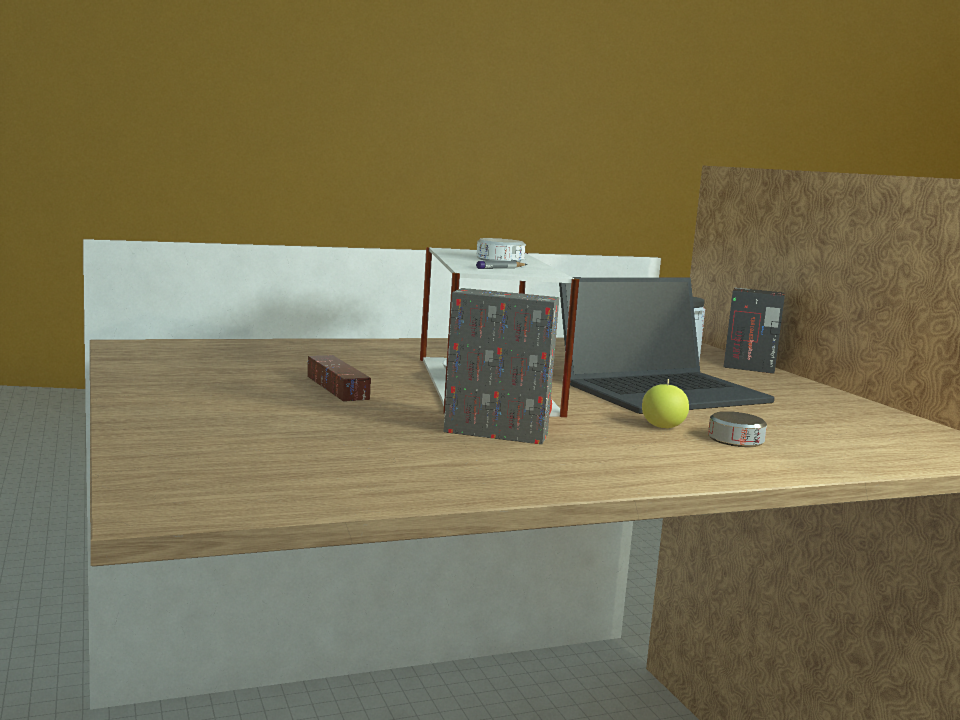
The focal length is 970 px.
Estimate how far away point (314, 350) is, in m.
1.939
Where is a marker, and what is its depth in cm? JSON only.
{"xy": [498, 264], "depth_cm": 157.8}
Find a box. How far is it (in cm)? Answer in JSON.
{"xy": [339, 378], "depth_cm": 156.8}
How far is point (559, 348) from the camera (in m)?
2.140
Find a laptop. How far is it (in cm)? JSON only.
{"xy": [642, 343], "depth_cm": 186.8}
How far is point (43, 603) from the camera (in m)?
2.727
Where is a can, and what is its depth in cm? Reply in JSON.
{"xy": [737, 429], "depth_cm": 144.8}
